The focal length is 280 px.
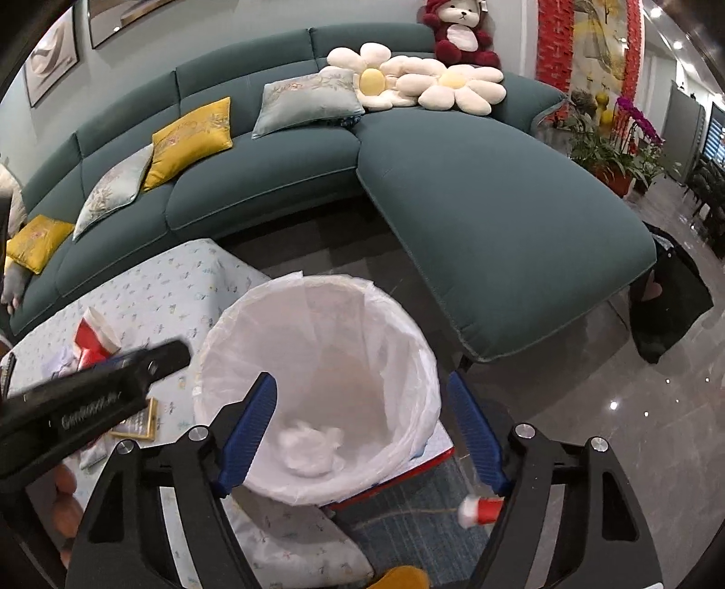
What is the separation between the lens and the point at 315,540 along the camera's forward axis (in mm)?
252

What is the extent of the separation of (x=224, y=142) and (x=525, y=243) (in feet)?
3.394

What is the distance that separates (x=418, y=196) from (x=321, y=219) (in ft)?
2.282

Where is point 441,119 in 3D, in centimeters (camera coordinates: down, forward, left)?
(-69.1, 85.7, -28.7)

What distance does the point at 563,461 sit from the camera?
59 mm

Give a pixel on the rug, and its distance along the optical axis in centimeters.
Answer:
(408, 535), 47.7 centimeters

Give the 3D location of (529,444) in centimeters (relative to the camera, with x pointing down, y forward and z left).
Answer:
(4.2, 6.7, -5.0)

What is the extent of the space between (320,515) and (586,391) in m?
0.816

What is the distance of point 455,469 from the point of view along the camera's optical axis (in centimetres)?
56.9

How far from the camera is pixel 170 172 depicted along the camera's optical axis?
2.655 ft

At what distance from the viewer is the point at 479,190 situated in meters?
0.556

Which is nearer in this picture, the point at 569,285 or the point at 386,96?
the point at 569,285

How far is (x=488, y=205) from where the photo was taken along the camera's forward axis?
0.526 metres

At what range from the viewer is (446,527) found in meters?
0.481

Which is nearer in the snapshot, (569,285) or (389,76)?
(569,285)

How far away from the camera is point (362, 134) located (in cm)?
85.7

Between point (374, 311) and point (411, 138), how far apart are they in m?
0.689

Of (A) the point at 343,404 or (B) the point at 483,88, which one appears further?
(B) the point at 483,88
